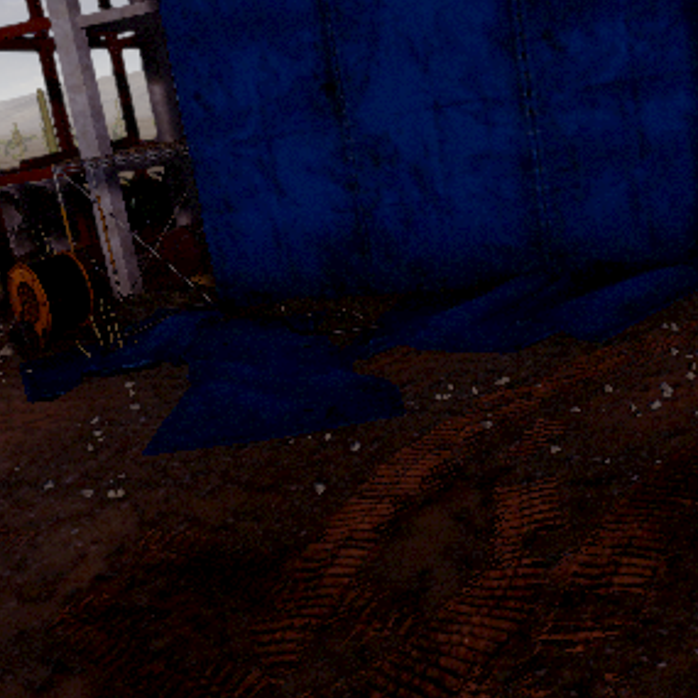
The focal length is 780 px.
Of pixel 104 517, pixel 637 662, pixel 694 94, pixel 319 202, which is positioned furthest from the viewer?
pixel 319 202

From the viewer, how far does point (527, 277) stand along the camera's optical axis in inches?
635

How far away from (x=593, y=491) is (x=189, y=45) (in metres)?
13.4

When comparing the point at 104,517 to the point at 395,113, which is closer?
the point at 104,517

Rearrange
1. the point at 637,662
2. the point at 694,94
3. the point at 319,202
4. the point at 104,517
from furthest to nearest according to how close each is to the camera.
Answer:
the point at 319,202, the point at 694,94, the point at 104,517, the point at 637,662

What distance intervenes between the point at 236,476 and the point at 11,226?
23953 millimetres

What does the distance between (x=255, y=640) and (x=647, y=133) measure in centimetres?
1207

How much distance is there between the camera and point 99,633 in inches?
336

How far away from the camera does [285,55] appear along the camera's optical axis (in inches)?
654

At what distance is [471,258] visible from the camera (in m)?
17.1

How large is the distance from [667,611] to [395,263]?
1145 centimetres

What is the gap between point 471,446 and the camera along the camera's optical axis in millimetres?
10483

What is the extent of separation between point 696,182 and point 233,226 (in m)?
10.3

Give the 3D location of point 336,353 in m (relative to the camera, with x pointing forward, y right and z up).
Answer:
(14.62, -0.21, 0.01)

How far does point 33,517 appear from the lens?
10900mm

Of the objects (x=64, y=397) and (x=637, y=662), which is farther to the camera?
(x=64, y=397)

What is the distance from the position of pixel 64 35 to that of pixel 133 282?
699 centimetres

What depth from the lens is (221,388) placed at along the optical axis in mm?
13707

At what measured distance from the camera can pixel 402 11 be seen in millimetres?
15520

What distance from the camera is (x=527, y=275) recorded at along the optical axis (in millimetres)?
16141

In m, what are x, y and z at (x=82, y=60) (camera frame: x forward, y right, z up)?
(20.24, -7.19, 7.82)

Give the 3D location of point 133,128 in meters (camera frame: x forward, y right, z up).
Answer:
(29.63, -8.38, 8.66)

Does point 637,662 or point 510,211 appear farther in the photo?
point 510,211
